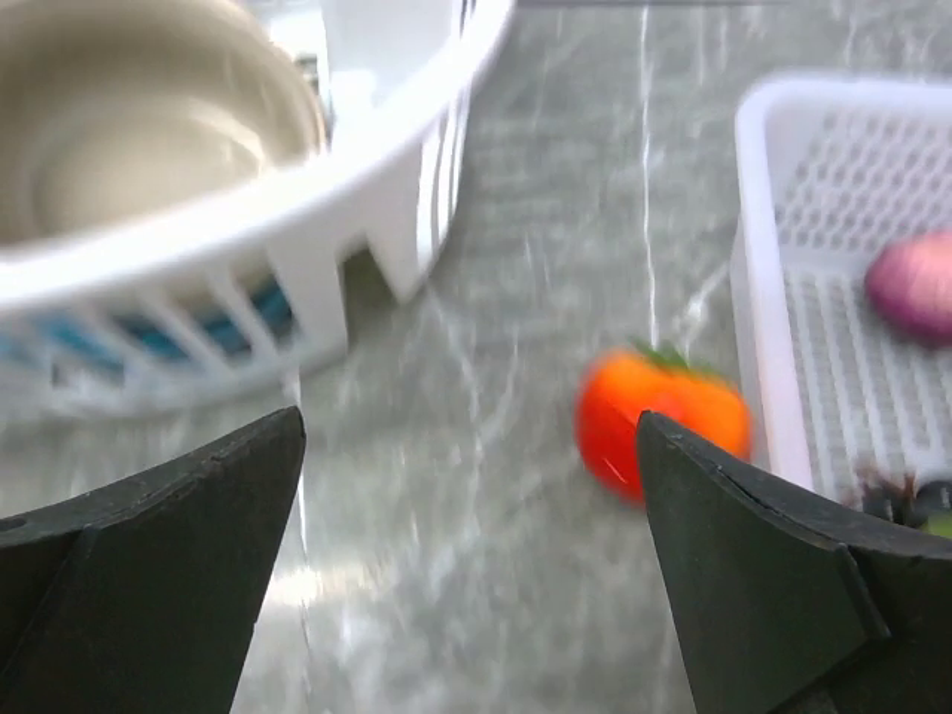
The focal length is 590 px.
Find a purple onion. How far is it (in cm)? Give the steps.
Pixel: (911, 275)
Edge pixels: (908, 240), (908, 335)
Apparent size = 335 − 240 = 95 px
True size ≈ 5.2 cm
Distance = focal length × true size ÷ apparent size = 590 × 5.2 ÷ 95 = 32.3 cm
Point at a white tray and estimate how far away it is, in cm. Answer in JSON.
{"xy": [844, 159], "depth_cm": 30.1}
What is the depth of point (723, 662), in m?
0.095
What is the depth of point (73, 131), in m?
0.259
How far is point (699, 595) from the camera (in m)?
0.105
